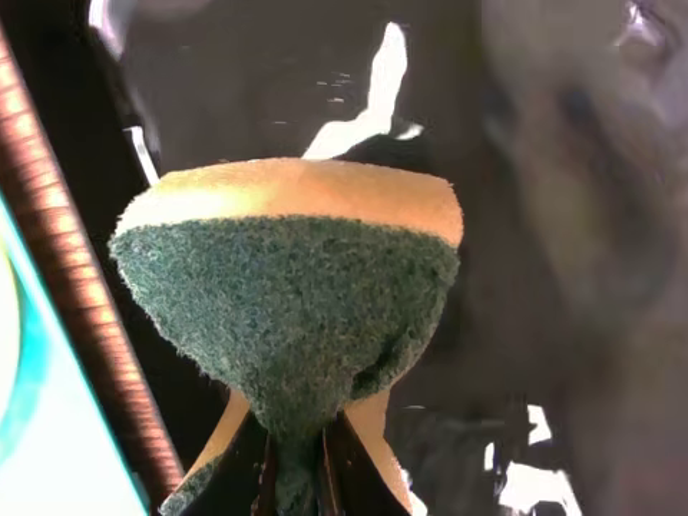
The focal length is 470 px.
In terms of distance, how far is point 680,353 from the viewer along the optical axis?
151 millimetres

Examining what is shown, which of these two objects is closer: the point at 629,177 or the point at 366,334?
the point at 366,334

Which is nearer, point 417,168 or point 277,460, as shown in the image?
point 277,460

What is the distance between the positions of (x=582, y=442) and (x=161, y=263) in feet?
0.476

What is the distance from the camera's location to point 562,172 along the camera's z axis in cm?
14.2

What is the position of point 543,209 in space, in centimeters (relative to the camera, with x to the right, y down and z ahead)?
(5.9, -1.4, 14.4)

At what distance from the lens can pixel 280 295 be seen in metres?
0.074

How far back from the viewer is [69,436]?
162mm

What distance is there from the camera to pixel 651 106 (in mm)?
138

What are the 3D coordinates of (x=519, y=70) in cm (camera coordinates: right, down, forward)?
(4.9, -5.3, 13.7)

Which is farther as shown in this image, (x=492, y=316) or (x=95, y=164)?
(x=492, y=316)

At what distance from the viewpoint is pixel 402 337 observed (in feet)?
0.270

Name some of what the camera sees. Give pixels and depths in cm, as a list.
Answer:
- green-and-yellow sponge (291, 288): 7.4 cm
- narrow black tray (556, 215): 14.4 cm

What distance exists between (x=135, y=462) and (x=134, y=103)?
0.126 metres

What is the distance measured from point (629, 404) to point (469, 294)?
0.061 meters

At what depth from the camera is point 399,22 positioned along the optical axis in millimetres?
135

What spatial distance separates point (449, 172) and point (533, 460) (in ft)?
0.320

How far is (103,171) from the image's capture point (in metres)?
0.128
